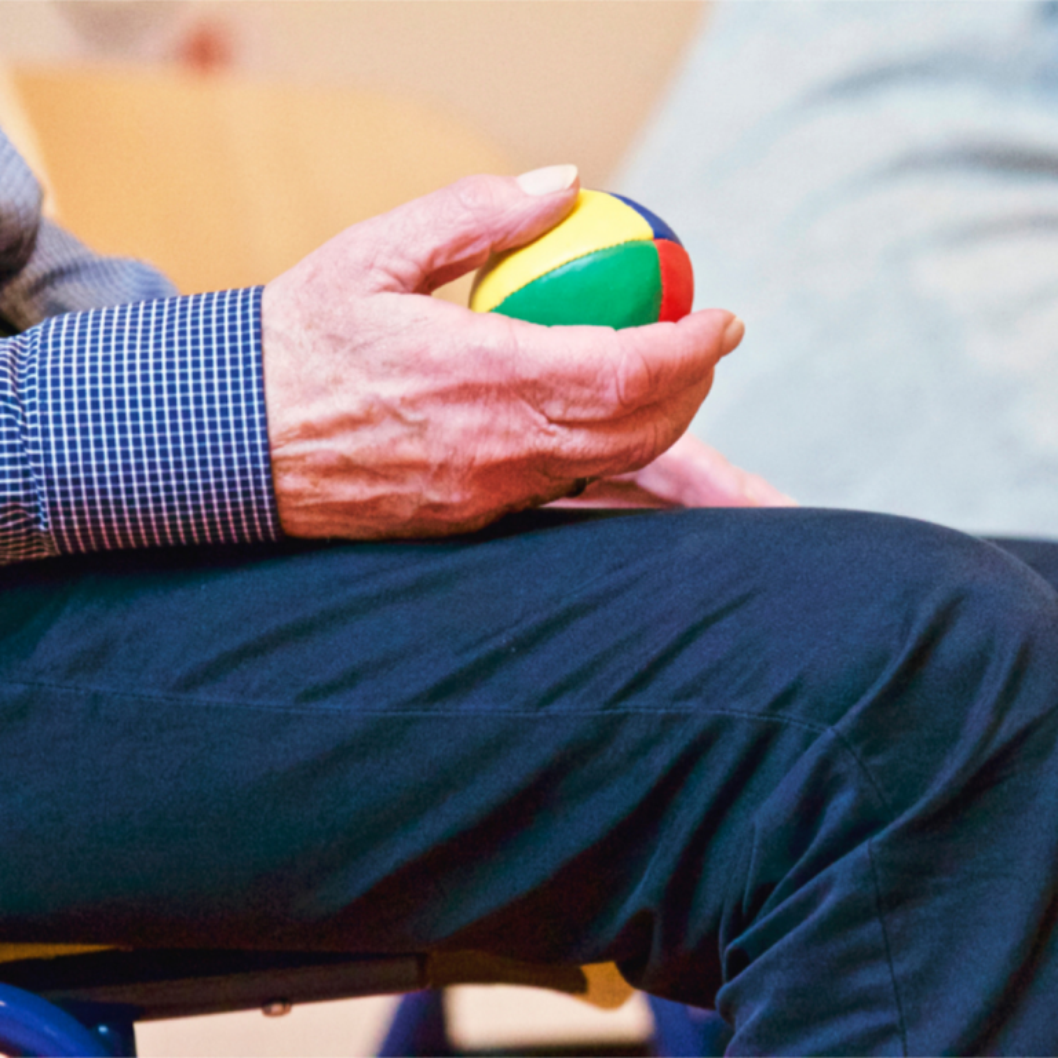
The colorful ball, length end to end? 6.4 cm.
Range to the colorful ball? Depth: 42.3 cm.
